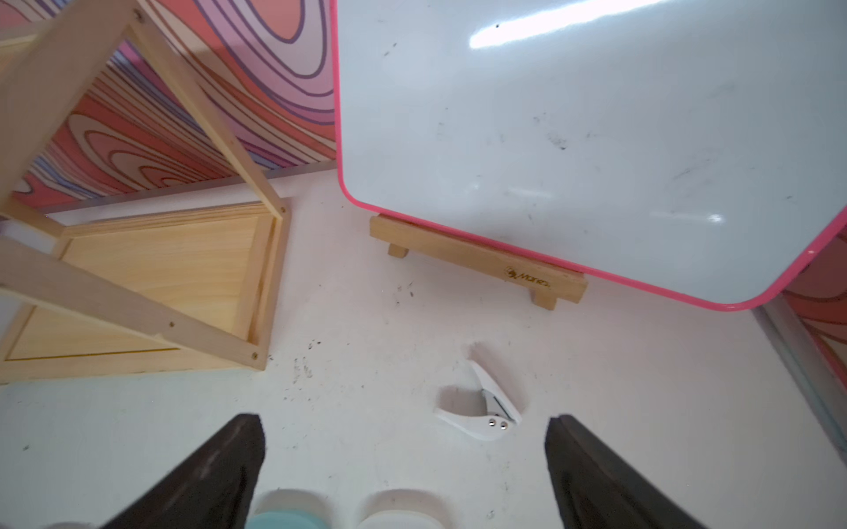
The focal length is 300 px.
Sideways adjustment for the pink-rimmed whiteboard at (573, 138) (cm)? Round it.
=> Right 11 centimetres.
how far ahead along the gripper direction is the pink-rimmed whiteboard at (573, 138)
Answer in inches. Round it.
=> 6 inches.
